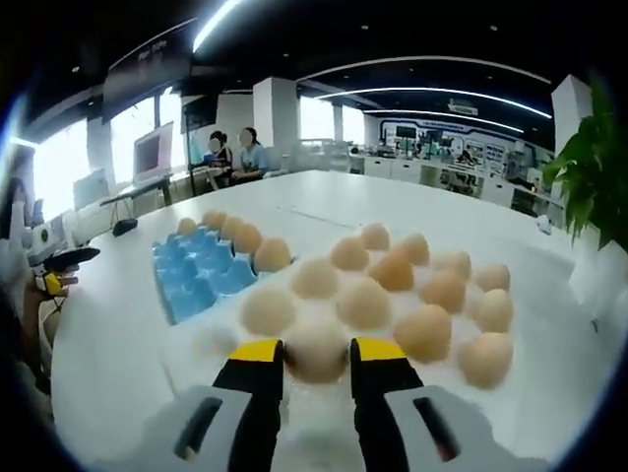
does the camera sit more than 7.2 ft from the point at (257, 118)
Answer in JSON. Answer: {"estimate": true}
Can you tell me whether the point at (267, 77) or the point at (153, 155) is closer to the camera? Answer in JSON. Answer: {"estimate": "point at (153, 155)"}
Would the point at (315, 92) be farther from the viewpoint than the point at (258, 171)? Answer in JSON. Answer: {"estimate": true}
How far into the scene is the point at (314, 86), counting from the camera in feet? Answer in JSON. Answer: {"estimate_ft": 14.5}
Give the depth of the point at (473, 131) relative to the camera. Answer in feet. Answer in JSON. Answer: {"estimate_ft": 13.8}
